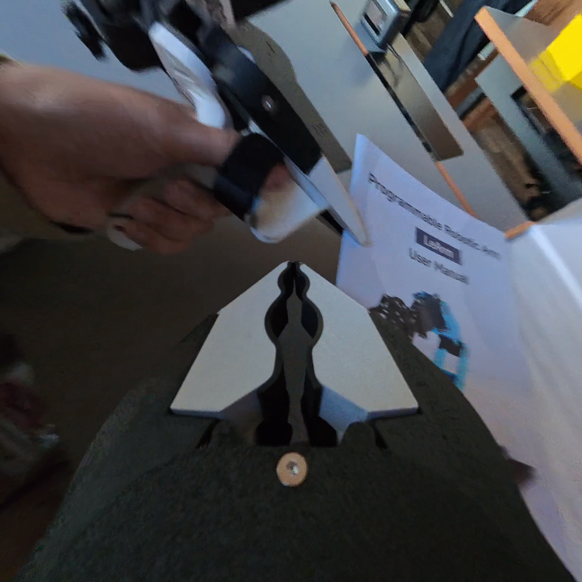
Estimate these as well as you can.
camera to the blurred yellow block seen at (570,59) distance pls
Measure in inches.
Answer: About 37.1 inches
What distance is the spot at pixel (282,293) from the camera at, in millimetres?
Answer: About 106 millimetres
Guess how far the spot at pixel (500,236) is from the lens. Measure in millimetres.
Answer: About 275 millimetres
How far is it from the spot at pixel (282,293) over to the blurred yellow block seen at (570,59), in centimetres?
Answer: About 160.0 centimetres
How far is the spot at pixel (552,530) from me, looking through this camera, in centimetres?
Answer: About 19.2 centimetres
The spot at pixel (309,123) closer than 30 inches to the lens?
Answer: Yep
